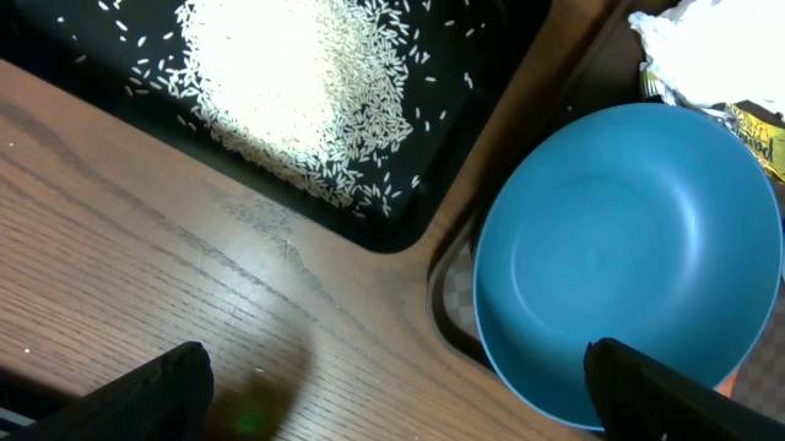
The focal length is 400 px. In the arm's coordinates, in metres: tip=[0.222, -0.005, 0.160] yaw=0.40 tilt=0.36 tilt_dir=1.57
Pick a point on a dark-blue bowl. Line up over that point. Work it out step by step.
Dark-blue bowl: pixel (631, 249)
Spot straight below the gripper: (356, 246)
Error right in the picture ≈ 0.197 m
Error up in the picture ≈ -0.007 m
Picture right, in the arm's axes = (cos(yaw), sin(yaw)) = (cos(0.40), sin(0.40)) = (0.921, 0.389)
Picture up, in the arm's axes = (-sin(yaw), cos(yaw)) = (-0.389, 0.921)
Move = error right × picture right + error up × picture up = 0.197 × (0.921, 0.389) + (-0.007) × (-0.389, 0.921) = (0.184, 0.070) m
Goal = tip + move = (0.222, -0.005) + (0.184, 0.070) = (0.406, 0.065) m
Length of the move = √(0.184² + 0.070²) = 0.197 m
Lined up to begin with (within 0.02 m)? 0.197 ≥ 0.02, so no
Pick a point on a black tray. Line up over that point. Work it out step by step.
Black tray: pixel (39, 47)
Spot straight below the gripper: (356, 246)
Error right in the picture ≈ -0.177 m
Error up in the picture ≈ 0.112 m
Picture right, in the arm's axes = (cos(yaw), sin(yaw)) = (cos(0.40), sin(0.40)) = (0.921, 0.389)
Picture up, in the arm's axes = (-sin(yaw), cos(yaw)) = (-0.389, 0.921)
Move = error right × picture right + error up × picture up = -0.177 × (0.921, 0.389) + 0.112 × (-0.389, 0.921) = (-0.207, 0.034) m
Goal = tip + move = (0.222, -0.005) + (-0.207, 0.034) = (0.015, 0.029) m
Length of the move = √((-0.207)² + 0.034²) = 0.210 m
Lined up to begin with (within 0.02 m)? 0.210 ≥ 0.02, so no
